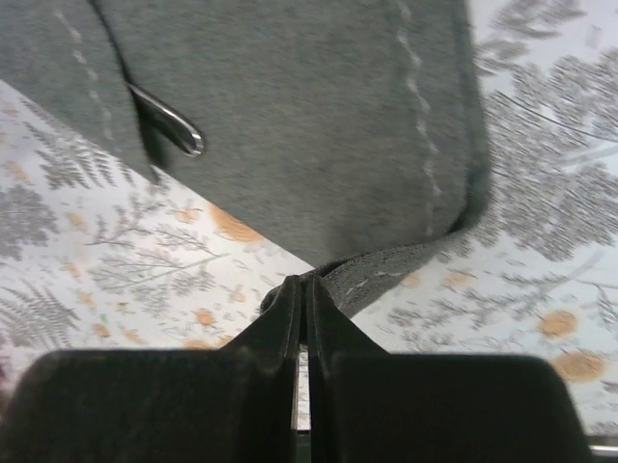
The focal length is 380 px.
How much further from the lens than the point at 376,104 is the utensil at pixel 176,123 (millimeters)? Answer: Roughly 36 millimetres.
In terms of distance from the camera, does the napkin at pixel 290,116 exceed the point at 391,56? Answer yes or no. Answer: yes
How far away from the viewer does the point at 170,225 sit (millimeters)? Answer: Somewhere near 282 millimetres.
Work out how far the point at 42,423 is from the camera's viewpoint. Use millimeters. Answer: Looks like 30 millimetres.
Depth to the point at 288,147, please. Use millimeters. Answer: I'd say 221 millimetres.
